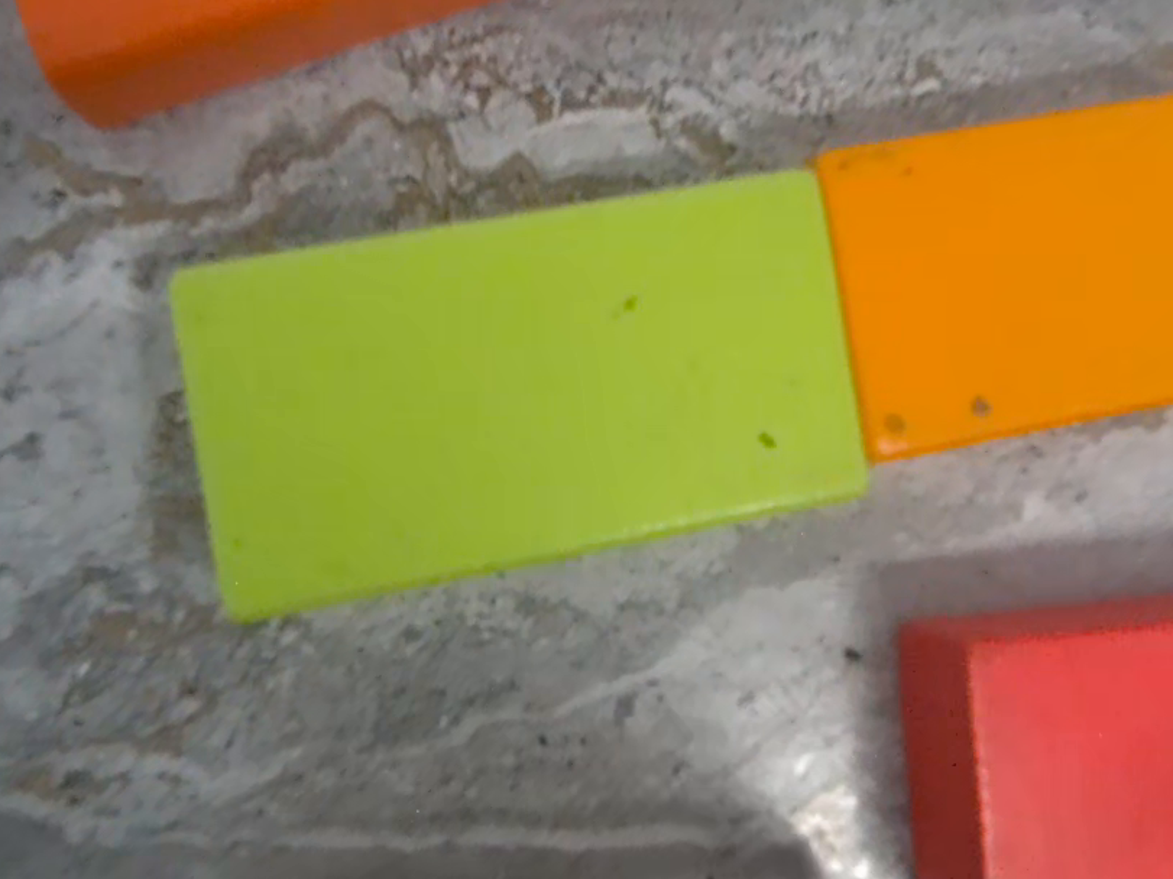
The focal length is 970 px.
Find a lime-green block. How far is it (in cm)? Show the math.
Location: (572, 379)
Edges: (196, 447), (844, 339)
Apparent size = √((844 - 196)² + (447 - 339)²) = 657 px
Actual size ≈ 5.8 cm
Depth = focal length · actual size / apparent size = 970 · 5.8 / 657 = 8.6 cm
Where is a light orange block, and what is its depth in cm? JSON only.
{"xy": [1084, 263], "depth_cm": 9.2}
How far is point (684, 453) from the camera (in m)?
0.087
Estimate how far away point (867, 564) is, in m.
0.102
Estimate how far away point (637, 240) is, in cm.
8.6
